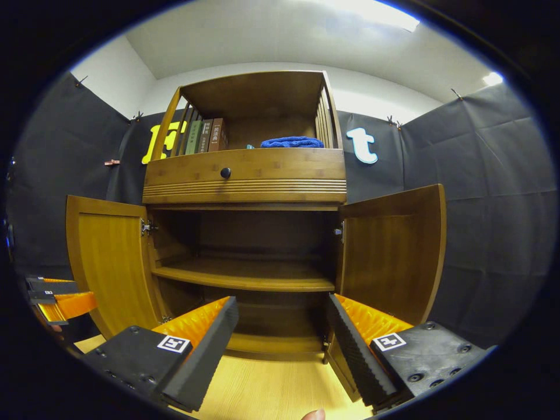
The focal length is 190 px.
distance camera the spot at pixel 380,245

263 mm.

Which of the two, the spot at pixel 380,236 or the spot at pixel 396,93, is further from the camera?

The spot at pixel 396,93.

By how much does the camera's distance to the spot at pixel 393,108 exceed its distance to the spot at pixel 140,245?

786 mm.

